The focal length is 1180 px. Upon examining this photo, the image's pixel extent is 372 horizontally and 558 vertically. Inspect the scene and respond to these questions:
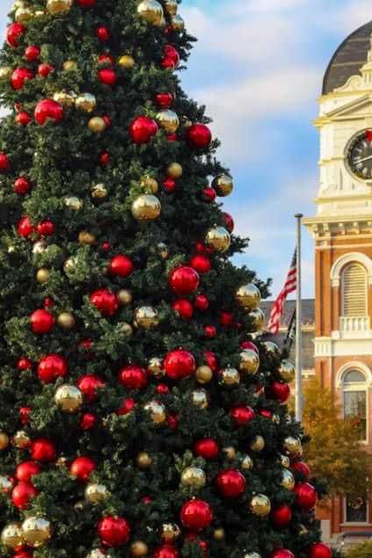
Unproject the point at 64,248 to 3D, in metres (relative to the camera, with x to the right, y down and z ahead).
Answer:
(-0.91, -0.23, 8.81)

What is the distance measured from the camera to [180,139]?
9.65 m

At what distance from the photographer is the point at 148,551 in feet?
26.6

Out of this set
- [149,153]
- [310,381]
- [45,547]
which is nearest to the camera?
[45,547]

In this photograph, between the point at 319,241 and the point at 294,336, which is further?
the point at 319,241

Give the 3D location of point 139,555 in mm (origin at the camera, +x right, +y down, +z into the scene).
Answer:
(-316, 1873, 8080)

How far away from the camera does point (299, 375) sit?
33.7 metres

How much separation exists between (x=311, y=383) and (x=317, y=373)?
7.17 feet

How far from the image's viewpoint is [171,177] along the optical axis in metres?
9.36

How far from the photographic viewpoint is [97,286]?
8723 millimetres

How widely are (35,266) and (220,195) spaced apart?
6.17 feet

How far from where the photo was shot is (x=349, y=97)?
56120 mm

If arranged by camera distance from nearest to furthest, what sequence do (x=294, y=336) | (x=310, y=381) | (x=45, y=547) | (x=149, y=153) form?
(x=45, y=547) → (x=149, y=153) → (x=294, y=336) → (x=310, y=381)

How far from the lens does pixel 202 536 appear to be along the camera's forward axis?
8363 millimetres

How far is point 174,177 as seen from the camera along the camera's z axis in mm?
9384

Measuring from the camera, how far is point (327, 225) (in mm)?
55935

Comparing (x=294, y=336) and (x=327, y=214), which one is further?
(x=327, y=214)

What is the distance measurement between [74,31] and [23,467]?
3650 mm

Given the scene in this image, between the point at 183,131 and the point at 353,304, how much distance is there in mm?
46795

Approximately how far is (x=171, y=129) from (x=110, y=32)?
3.89 feet

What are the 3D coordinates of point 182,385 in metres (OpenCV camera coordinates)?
(-0.03, 0.77, 8.63)

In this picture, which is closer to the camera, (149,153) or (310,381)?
(149,153)

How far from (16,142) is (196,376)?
8.12ft
